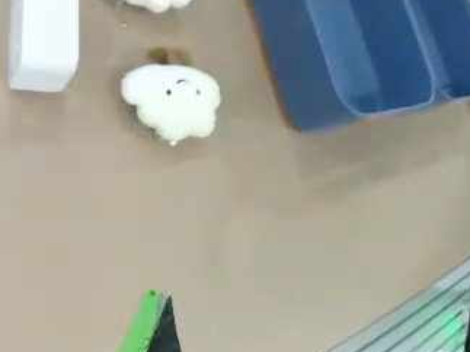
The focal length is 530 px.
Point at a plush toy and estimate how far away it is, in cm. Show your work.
Location: (176, 98)
Edge pixels: (142, 67), (212, 133)
Span in pixels = √((212 − 142)² + (133 − 67)²) = 96 px
Real span ≈ 9.2 cm
Depth = focal length × real span ÷ span in pixels = 530 × 9.2 ÷ 96 = 50.8 cm
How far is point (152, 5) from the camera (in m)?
0.495
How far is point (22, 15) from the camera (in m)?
0.362
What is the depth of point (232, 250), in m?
0.515
